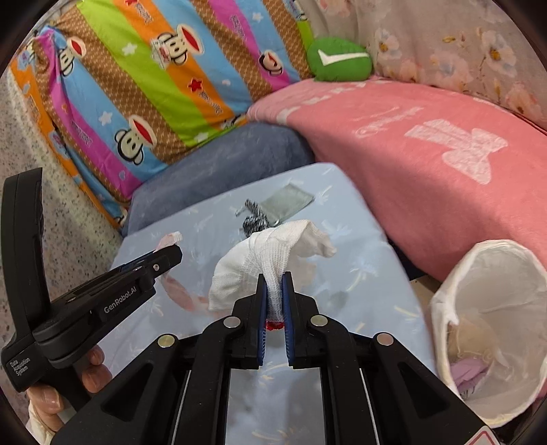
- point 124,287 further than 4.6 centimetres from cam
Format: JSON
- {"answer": true}
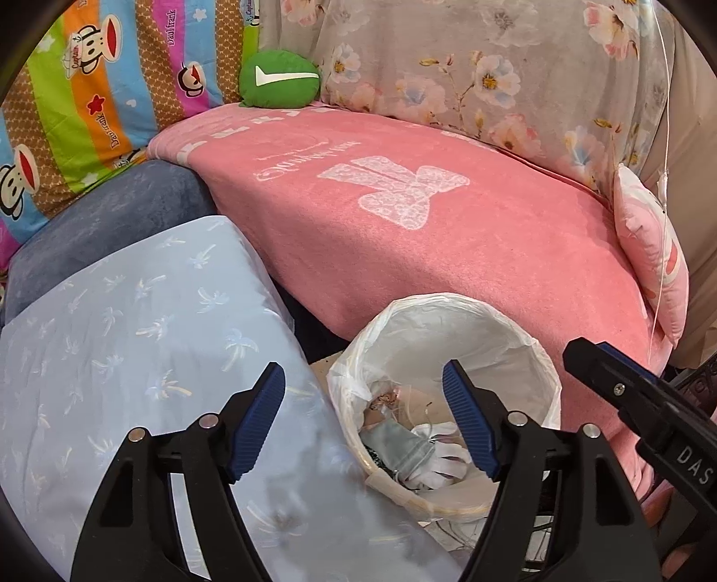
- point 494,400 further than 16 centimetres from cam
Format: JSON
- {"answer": false}
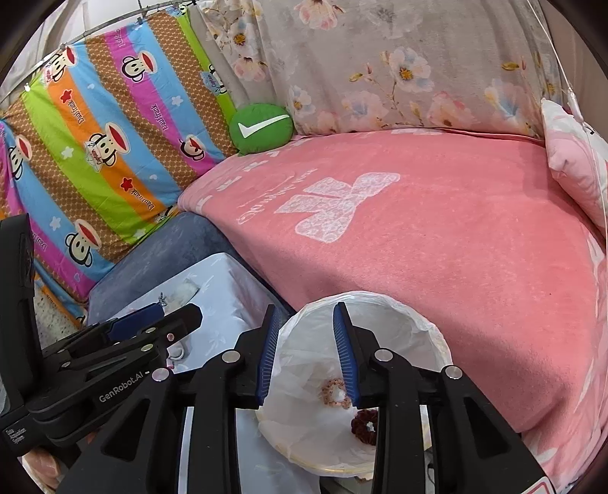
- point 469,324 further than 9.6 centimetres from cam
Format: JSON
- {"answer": true}
